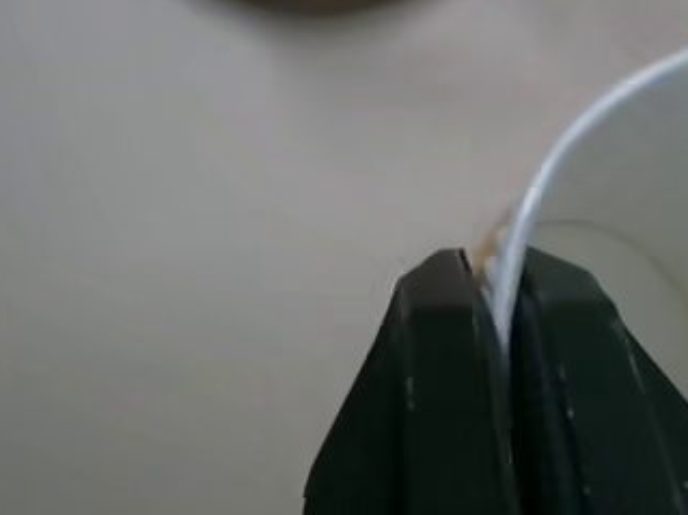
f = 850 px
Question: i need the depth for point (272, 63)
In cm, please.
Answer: 20.4

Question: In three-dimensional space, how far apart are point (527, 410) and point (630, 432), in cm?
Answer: 0.9

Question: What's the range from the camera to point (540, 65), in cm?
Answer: 20.2

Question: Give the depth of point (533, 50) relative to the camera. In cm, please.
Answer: 20.3

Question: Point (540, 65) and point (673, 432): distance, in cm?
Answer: 15.2

